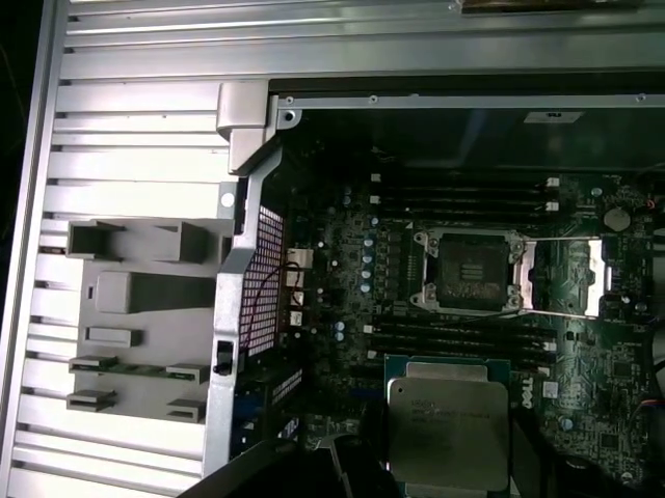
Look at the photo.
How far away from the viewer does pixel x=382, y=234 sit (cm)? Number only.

35.8

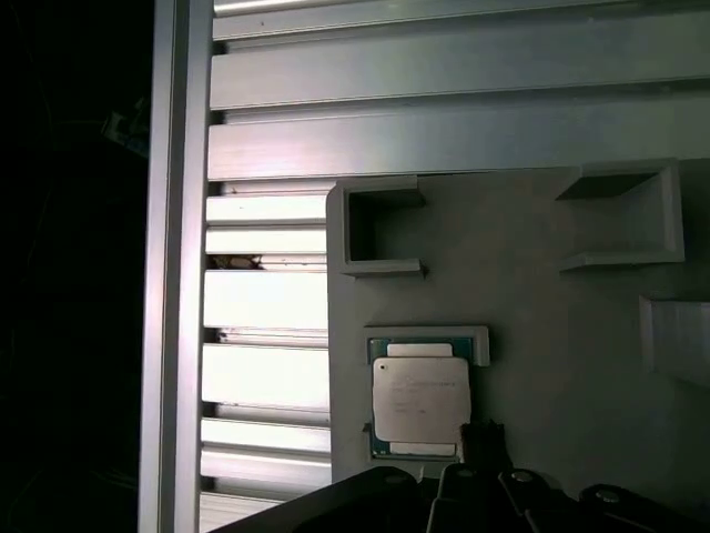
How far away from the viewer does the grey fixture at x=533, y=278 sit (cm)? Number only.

18.7

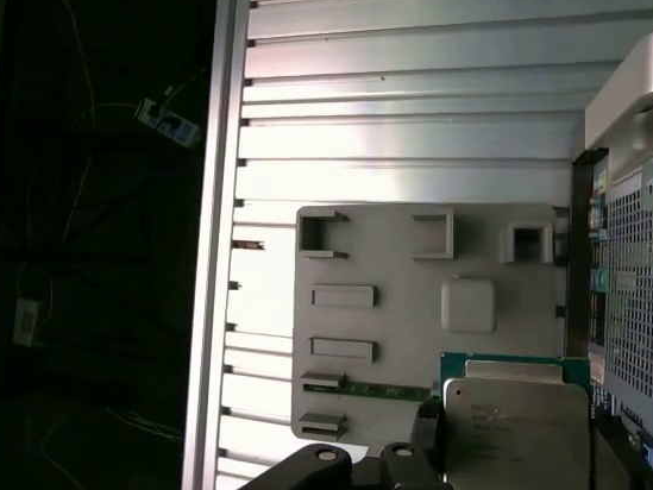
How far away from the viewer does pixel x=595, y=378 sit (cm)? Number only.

29.0

